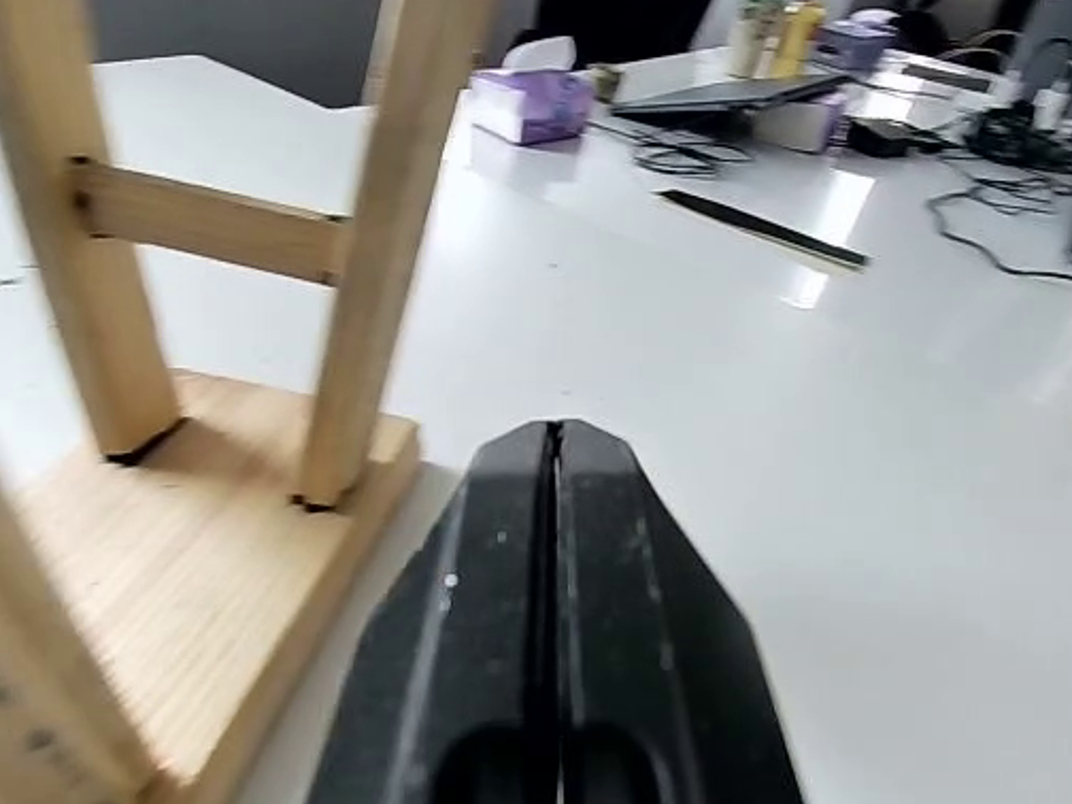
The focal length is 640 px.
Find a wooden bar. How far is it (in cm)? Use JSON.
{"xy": [126, 205], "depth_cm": 20.1}
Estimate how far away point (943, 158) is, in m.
0.94
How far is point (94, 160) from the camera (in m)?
0.20
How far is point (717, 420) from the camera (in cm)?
39.0
